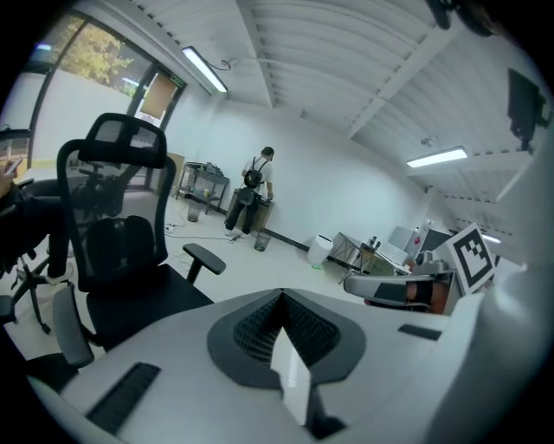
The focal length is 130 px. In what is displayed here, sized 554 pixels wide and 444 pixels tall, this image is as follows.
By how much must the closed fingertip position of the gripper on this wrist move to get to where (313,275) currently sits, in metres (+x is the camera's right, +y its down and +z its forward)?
(0.568, 0.796, 1.947)

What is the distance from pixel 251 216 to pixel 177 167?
217.5 centimetres

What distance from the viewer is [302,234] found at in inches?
113.82

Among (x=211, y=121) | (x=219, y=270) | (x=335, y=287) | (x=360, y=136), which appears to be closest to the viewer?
(x=219, y=270)

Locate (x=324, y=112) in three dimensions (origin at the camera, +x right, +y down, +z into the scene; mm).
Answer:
(936, -2312, 2165)

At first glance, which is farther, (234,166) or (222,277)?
(234,166)

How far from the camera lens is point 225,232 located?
6.892ft

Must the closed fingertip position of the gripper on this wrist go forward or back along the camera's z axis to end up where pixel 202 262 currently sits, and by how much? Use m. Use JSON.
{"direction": "forward", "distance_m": 0.397}

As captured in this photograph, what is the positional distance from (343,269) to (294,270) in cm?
149.1

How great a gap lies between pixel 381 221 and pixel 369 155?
60.01 inches

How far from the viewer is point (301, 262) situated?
2.340 meters

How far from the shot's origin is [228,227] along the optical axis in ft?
6.913

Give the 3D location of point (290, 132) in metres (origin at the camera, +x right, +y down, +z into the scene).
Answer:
(0.247, -1.973, 2.494)

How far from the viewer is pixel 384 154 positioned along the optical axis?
2.298 m

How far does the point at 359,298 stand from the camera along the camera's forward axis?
183.6 centimetres

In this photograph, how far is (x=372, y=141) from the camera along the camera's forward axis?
2192 mm

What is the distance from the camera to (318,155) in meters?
2.531

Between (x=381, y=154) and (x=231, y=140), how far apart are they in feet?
11.250

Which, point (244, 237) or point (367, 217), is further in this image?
point (367, 217)

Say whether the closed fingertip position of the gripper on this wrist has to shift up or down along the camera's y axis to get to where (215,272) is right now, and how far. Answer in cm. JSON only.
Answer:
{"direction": "down", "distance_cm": 14.8}

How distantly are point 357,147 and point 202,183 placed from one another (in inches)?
139.51

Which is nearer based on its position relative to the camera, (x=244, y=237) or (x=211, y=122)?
(x=244, y=237)

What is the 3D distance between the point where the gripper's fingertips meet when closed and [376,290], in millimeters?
109

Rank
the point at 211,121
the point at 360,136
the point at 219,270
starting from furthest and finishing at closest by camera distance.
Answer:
the point at 211,121 > the point at 360,136 > the point at 219,270

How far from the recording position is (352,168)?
2.493 metres

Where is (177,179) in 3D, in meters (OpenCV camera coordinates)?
(-2.305, -1.025, 2.491)

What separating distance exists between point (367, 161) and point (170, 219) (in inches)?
155.14
